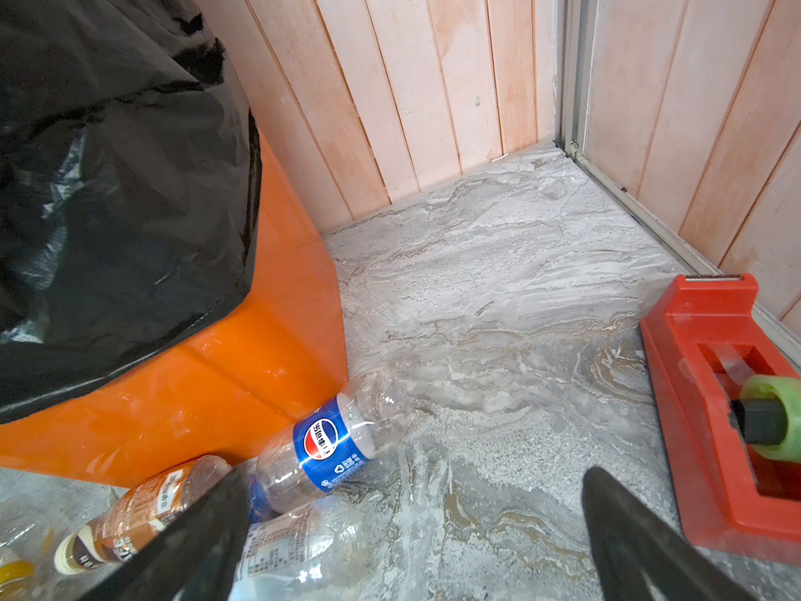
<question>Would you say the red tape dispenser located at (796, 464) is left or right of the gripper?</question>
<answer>Right</answer>
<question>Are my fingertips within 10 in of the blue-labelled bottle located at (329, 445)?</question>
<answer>Yes</answer>
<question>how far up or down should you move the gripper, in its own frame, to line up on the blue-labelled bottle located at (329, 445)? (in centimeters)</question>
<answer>Down 11.8 cm</answer>
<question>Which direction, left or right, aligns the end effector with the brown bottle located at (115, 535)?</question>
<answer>Left</answer>
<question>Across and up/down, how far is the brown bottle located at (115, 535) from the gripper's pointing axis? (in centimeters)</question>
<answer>Left 22.7 cm, then down 18.4 cm</answer>
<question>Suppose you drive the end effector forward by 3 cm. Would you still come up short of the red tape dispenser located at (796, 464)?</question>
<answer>Yes</answer>
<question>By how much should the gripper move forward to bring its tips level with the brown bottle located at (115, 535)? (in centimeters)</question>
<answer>9.3 cm</answer>
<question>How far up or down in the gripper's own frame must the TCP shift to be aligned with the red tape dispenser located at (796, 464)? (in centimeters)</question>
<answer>Down 6.2 cm</answer>
